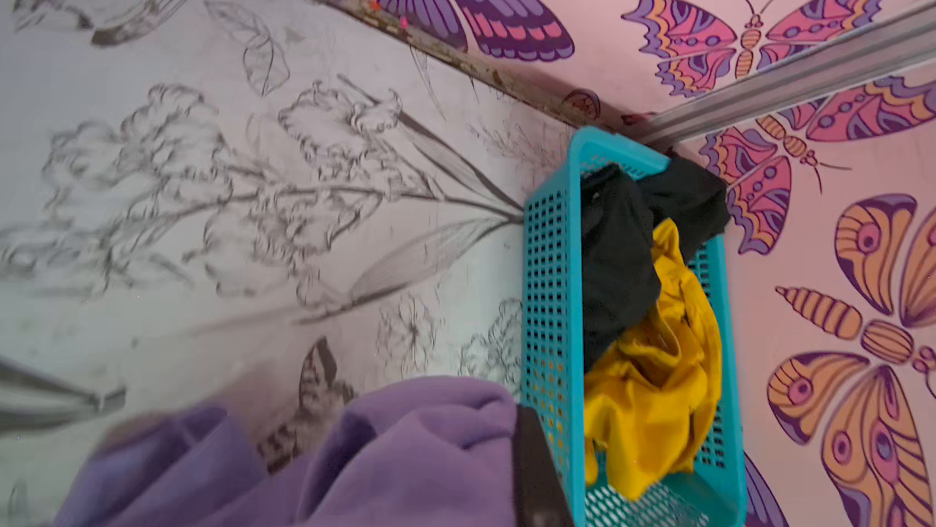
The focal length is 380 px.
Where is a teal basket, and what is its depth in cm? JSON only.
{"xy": [686, 520], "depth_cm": 37.2}
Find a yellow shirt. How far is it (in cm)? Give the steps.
Position in the image: (653, 385)
Edges: (611, 485), (699, 282)
Apparent size = sqrt((699 - 611)^2 + (485 - 282)^2) = 221 px
True size ≈ 20.4 cm
Distance = focal length * true size / apparent size = 380 * 20.4 / 221 = 35.1 cm
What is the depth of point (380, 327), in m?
0.299
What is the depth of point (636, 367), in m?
0.371
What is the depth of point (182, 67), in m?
0.247
